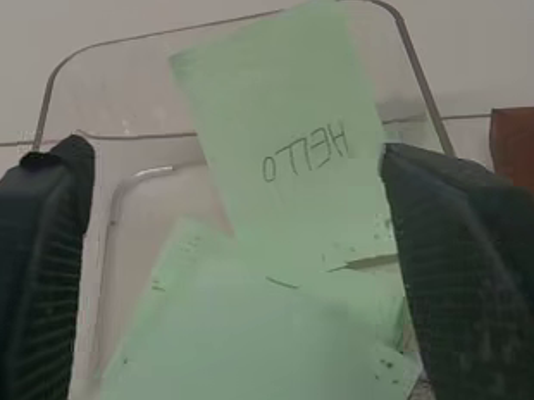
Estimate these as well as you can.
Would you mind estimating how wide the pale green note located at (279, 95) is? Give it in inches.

Probably around 2.0 inches.

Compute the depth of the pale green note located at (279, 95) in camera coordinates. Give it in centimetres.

19.5 centimetres.

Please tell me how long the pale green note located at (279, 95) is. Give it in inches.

Around 2.8 inches long.

